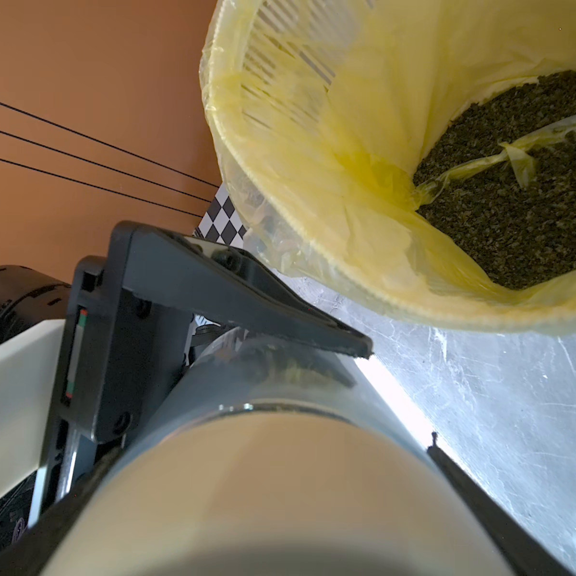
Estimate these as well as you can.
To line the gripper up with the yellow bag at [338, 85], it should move 4.8 cm to the right and 10.3 cm up.
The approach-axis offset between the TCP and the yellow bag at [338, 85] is 23.3 cm.
